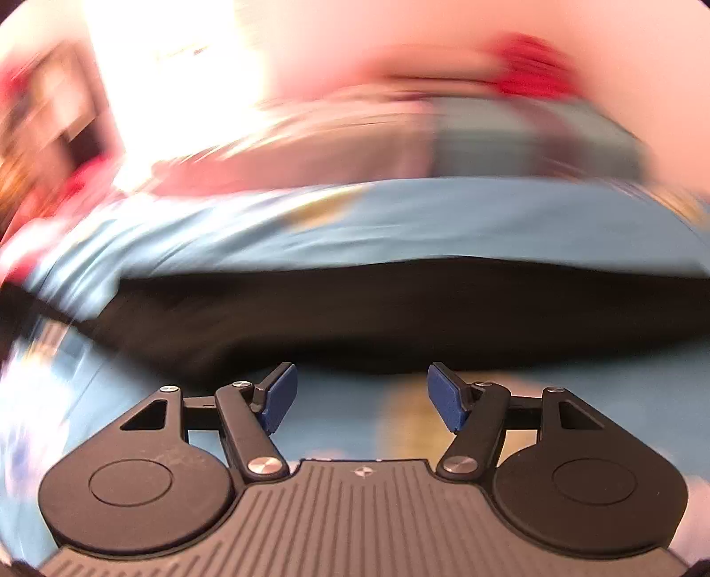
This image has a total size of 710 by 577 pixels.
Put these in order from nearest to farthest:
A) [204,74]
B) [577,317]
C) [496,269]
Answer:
1. [577,317]
2. [496,269]
3. [204,74]

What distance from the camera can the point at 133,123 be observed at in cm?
167.9

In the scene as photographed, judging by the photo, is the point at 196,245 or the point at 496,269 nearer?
the point at 496,269

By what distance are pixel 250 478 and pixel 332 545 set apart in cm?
2.3

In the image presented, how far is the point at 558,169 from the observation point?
0.79 meters

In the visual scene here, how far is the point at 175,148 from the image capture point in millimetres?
1012

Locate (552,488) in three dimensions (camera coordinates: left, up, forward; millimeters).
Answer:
(-34, -36, 46)

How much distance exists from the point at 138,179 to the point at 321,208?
1.02 meters

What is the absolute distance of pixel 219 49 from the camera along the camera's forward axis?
1346 mm

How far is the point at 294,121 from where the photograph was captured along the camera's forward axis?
3.277 ft

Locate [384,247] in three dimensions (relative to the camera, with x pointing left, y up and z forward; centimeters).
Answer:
(-2.5, 5.3, 38.7)

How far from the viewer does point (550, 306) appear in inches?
10.74

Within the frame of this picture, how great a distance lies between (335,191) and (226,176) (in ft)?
2.16

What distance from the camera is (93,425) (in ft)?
0.83

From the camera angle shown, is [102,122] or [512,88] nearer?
[512,88]

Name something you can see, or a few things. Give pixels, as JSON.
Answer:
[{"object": "pants", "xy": [399, 320]}]

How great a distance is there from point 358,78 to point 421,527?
1.56 metres

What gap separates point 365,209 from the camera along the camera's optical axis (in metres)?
0.45
